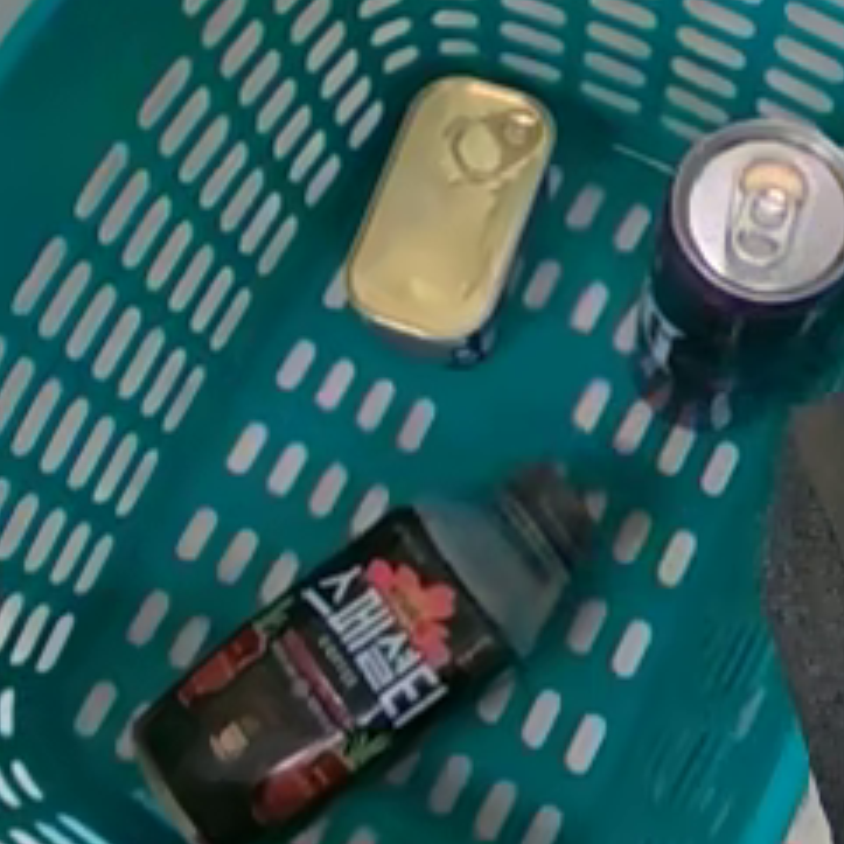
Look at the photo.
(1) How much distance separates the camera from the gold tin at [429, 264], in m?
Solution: 0.492 m
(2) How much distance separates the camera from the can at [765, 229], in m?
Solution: 0.381 m
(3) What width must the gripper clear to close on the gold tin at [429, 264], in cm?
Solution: 5.5 cm
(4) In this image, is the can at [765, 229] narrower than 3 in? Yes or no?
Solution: yes
